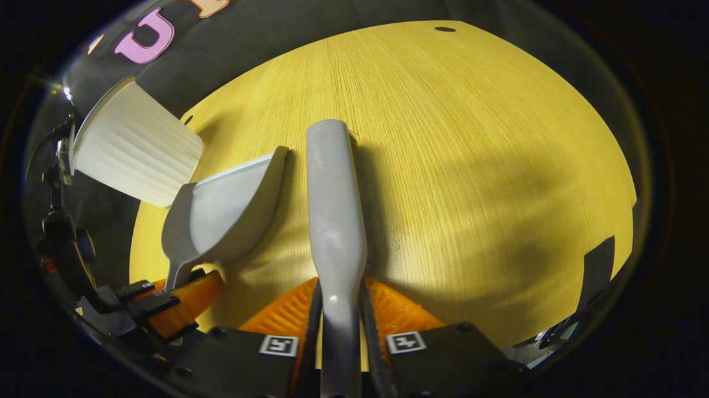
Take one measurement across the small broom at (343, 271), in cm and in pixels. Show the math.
Actual span ≈ 2.7 cm
Edges: (317, 273), (364, 270)
Span in pixels = sqrt((364 - 317)^2 + (273 - 270)^2) = 47 px
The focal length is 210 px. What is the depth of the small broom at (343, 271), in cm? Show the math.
Depth = focal length * actual span / span in pixels = 210 * 2.7 / 47 = 12.1 cm
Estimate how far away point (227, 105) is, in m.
0.37
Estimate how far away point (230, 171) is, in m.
0.25
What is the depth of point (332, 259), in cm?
11.8
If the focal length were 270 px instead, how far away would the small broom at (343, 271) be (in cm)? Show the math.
Depth = focal length * actual span / span in pixels = 270 * 2.7 / 47 = 15.5 cm
